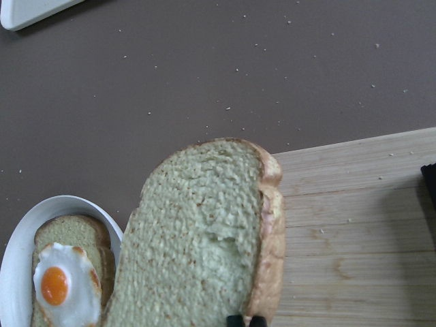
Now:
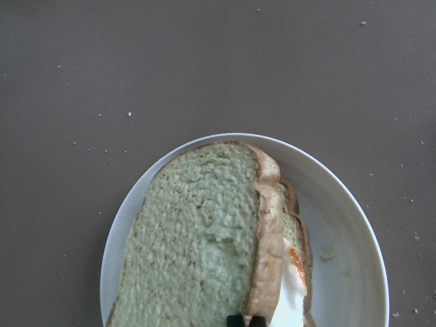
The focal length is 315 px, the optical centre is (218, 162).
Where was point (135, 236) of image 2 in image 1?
moved
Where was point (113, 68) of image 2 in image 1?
[10, 134]
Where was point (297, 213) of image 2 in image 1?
[105, 245]
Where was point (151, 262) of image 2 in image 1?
moved
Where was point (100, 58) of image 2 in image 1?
[1, 125]
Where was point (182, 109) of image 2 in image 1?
[52, 169]
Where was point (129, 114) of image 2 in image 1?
[20, 171]
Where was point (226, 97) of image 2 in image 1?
[76, 161]
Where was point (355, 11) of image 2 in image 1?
[147, 103]
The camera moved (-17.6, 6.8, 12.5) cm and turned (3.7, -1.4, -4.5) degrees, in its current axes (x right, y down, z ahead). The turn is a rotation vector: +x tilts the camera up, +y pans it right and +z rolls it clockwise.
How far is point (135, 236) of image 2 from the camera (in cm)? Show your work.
Match in image 1: it moved, so can't triangulate
Depth by eye ~ 18.6 cm
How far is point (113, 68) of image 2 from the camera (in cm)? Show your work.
Match in image 1: (10, 134)
Lens distortion: small
Without the rotation = (10, 134) rotated by (-3.7, 1.4, 4.5) degrees = (24, 139)
Shift in x = 24 - 113 = -89 px
Pixels from centre = 24 - 218 = -194 px
Depth = (focal length * move right - pixels from centre * move ahead) / shift = (315 * (-17.6) - (-194) * 12.5) / (-89) = (-5544 - (-2425)) / (-89) = -3119 / (-89) = 35.0 cm
